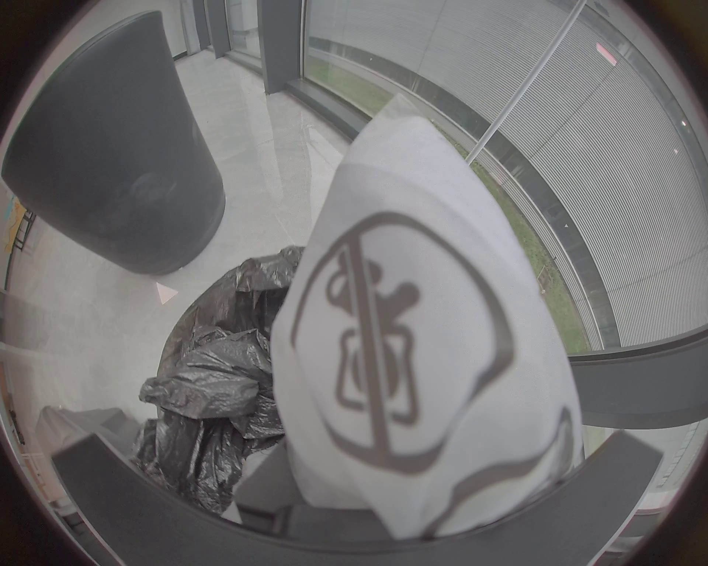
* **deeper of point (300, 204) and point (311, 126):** Point (311, 126)
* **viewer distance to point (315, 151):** 18 inches
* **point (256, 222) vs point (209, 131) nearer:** Point (256, 222)
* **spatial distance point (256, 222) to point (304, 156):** 9 inches
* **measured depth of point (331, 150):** 18 inches
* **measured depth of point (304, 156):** 18 inches
